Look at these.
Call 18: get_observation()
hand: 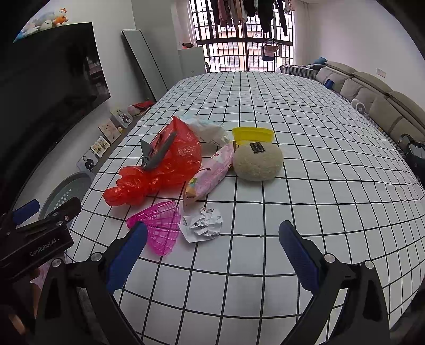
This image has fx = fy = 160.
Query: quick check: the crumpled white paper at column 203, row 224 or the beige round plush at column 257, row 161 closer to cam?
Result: crumpled white paper
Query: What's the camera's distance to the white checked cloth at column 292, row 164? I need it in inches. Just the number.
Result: 9.8
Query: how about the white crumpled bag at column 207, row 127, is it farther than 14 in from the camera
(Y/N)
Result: N.
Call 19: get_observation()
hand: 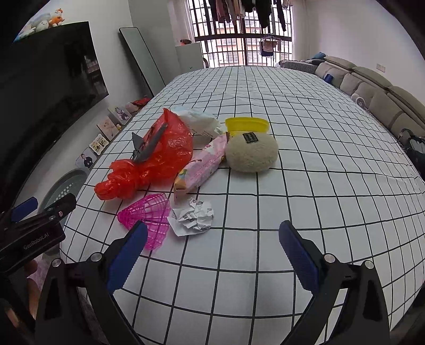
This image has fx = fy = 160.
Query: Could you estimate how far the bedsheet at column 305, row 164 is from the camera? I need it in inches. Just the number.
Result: 8.8
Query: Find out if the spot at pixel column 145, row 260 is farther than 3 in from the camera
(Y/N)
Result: Y.
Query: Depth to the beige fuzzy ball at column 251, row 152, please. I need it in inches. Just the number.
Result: 7.9
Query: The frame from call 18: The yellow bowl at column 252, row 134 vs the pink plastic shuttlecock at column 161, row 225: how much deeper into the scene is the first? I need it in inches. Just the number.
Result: 1.4
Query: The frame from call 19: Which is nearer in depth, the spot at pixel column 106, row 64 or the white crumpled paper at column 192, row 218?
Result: white crumpled paper at column 192, row 218
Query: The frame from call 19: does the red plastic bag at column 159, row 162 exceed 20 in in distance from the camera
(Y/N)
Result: N.
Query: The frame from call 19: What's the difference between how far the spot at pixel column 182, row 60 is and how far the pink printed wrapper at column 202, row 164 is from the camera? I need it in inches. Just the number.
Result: 60.7
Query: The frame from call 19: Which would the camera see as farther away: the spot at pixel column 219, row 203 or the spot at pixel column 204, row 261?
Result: spot at pixel column 219, row 203
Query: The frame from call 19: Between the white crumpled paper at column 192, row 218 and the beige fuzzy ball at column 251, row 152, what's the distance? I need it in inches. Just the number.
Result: 4.2
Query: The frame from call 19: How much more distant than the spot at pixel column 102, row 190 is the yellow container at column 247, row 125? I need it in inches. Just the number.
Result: 2.0
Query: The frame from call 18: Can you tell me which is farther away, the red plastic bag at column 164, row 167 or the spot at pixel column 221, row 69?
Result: spot at pixel column 221, row 69
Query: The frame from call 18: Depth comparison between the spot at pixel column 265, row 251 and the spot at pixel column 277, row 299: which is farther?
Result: spot at pixel column 265, row 251
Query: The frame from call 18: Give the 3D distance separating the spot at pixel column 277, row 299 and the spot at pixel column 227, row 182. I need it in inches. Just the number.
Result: 6.8
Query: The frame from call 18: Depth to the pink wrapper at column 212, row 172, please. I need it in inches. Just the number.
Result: 8.7
